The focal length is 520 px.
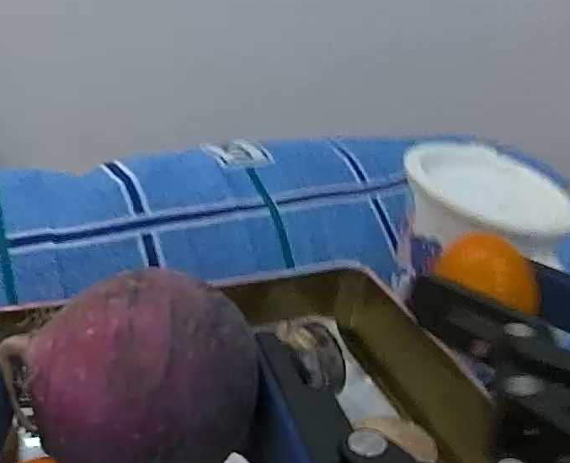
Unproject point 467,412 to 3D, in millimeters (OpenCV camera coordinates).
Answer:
(80, 73, 197)

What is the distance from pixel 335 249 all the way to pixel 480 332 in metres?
0.18

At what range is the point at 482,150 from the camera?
0.29 m

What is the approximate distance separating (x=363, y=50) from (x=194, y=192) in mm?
926

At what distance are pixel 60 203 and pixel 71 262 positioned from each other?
0.04 metres

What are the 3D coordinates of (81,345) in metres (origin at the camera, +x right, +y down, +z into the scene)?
(-0.038, 0.022, 0.091)

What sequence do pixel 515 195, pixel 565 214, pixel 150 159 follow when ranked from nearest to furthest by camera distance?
pixel 565 214 → pixel 515 195 → pixel 150 159

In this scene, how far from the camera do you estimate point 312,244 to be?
309 mm

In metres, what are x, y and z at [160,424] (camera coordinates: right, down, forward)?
(-0.021, 0.035, 0.087)

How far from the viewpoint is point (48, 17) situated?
1137 mm

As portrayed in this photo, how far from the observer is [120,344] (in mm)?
91

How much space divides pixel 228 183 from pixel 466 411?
0.18 m

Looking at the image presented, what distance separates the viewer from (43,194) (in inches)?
10.11

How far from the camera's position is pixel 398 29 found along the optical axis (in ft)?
3.51

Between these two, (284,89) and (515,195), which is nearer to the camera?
(515,195)

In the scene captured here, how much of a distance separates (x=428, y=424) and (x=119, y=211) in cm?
19.1

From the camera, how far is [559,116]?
109.4 centimetres

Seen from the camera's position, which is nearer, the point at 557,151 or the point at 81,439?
the point at 81,439

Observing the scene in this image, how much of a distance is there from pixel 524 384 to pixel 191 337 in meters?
0.07

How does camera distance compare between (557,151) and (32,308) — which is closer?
(32,308)

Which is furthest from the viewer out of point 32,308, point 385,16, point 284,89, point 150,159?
point 284,89

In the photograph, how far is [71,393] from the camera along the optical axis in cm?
8.7

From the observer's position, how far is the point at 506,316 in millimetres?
136
